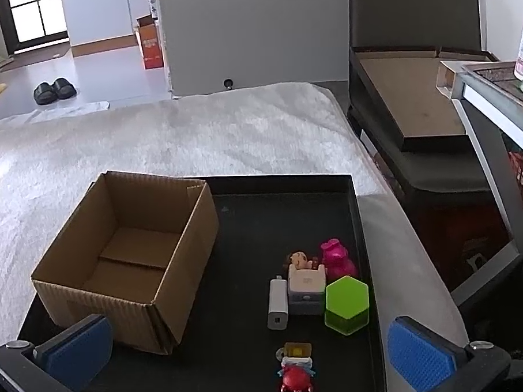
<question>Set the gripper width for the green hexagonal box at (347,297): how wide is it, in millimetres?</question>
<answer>Something like 42 millimetres.</answer>
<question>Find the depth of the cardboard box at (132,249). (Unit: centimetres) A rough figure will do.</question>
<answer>About 50 centimetres from the camera.</answer>
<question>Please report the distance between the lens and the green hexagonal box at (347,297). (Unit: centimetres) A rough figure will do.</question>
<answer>Close to 39 centimetres.</answer>
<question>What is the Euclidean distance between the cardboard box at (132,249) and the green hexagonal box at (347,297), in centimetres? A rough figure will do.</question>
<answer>Roughly 26 centimetres in a straight line.</answer>
